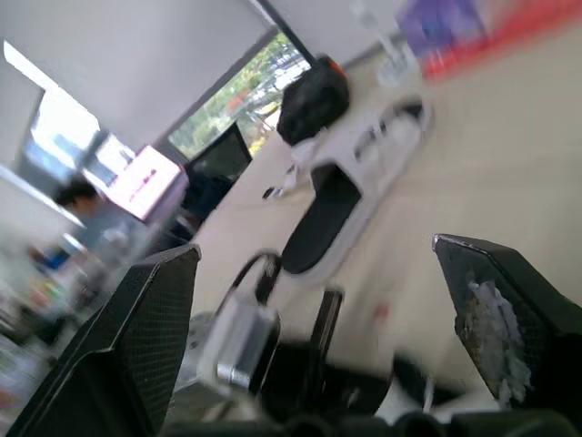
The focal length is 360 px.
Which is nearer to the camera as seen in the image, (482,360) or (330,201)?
(482,360)

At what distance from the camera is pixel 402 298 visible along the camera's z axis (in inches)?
10.27

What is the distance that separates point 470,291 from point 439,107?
35.6 centimetres

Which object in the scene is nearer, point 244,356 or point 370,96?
point 244,356

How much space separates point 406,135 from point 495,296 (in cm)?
30.8

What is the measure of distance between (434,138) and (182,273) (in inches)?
13.01

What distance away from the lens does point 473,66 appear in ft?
1.26

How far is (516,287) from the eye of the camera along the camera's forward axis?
67 mm

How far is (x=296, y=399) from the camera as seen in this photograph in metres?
0.19

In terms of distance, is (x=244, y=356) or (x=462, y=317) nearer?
(x=462, y=317)

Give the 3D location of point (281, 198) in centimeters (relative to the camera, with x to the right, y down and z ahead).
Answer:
(-1.7, -3.1, 54.5)

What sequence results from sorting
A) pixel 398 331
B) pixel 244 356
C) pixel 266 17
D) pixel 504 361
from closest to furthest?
1. pixel 504 361
2. pixel 244 356
3. pixel 398 331
4. pixel 266 17

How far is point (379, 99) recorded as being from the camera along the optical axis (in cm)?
51.6

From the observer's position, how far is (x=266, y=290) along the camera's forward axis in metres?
0.20

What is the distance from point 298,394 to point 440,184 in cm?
21.2

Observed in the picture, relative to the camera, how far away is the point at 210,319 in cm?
27.1

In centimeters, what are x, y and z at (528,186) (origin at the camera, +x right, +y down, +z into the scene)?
(16.3, -2.3, 24.2)

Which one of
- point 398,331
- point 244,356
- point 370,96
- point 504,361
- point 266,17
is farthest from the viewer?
point 266,17

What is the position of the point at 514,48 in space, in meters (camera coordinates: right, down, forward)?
(0.223, -0.171, 0.352)

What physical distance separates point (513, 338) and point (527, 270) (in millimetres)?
14

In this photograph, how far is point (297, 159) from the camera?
0.58 metres

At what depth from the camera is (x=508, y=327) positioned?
0.225 ft

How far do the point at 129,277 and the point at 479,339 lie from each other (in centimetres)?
7.9
